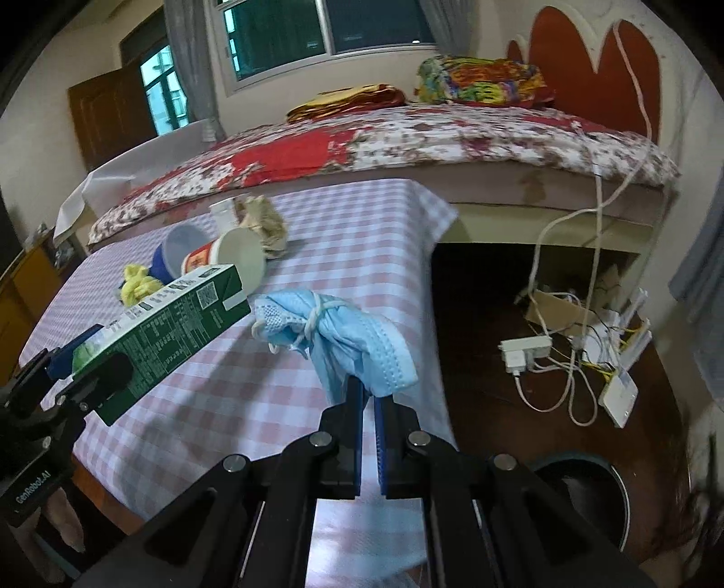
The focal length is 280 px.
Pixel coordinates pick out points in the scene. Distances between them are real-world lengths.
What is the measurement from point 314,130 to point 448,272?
0.621 meters

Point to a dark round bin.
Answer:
[584,498]

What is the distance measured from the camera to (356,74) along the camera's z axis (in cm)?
145.7

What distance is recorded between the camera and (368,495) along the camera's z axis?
0.125 m

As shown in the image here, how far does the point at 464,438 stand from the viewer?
53.2cm

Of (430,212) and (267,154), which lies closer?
(430,212)

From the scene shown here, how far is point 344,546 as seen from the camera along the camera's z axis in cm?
10.5

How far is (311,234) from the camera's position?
1.125ft

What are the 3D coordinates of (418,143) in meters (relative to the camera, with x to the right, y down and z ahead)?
(0.096, -0.303, 0.429)

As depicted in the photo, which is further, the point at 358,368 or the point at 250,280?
the point at 250,280

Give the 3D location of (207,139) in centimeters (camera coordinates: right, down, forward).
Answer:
(-111.1, -120.8, 143.4)

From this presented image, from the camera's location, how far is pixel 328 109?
3.043ft

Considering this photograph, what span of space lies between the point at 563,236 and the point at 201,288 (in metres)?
0.681

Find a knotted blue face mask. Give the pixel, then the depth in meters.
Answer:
[349, 330], 0.103 meters

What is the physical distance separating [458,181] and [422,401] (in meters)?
0.441

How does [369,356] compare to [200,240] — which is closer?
[369,356]

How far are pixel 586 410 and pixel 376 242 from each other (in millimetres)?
653

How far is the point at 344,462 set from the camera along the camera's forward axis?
0.235 feet

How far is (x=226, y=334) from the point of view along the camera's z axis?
23.7 cm
